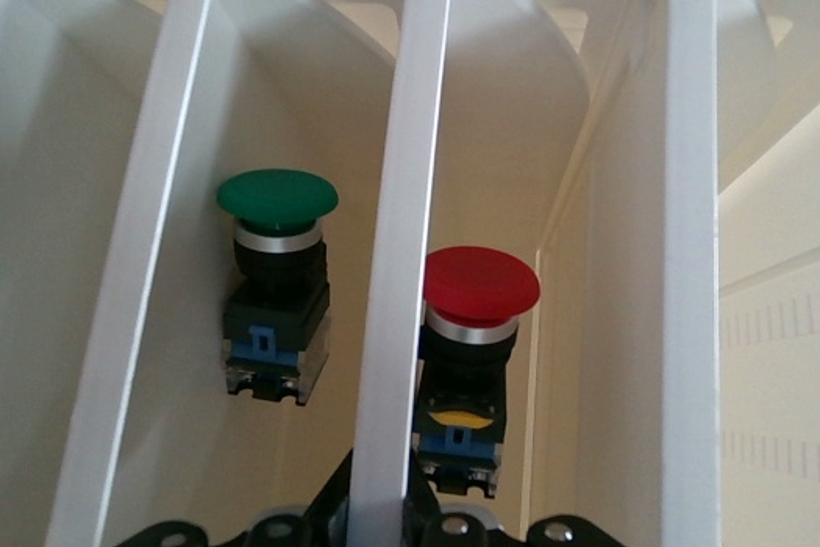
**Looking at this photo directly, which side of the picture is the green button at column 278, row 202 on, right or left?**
left

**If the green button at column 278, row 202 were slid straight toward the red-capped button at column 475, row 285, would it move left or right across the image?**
right

